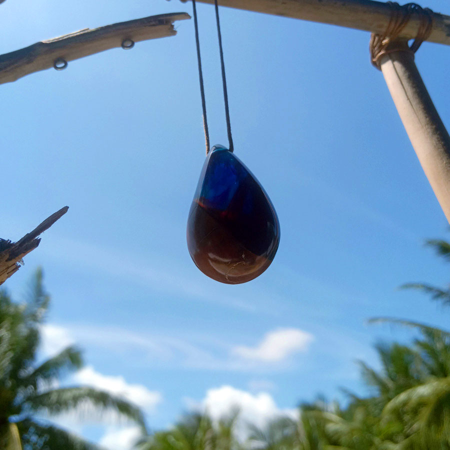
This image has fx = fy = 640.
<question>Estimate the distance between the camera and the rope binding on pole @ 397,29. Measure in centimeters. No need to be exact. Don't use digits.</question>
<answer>forty-one centimetres</answer>
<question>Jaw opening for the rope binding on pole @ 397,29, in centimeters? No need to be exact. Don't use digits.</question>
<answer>five centimetres</answer>
